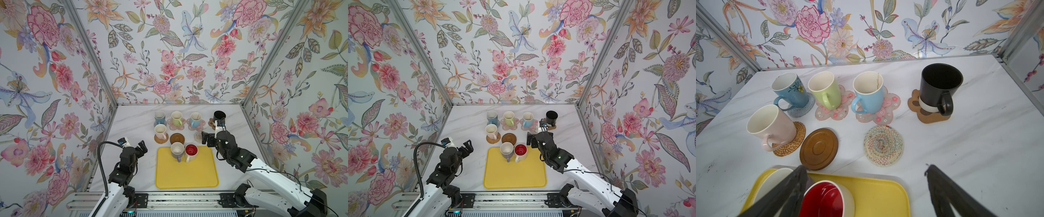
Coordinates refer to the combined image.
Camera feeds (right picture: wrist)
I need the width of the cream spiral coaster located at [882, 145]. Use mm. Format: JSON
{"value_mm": 104}
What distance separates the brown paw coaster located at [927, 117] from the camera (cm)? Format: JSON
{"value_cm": 34.8}
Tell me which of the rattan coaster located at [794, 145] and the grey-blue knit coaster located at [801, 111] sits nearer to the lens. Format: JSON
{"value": "rattan coaster"}
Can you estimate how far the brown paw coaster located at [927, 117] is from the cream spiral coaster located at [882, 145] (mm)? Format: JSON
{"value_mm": 150}
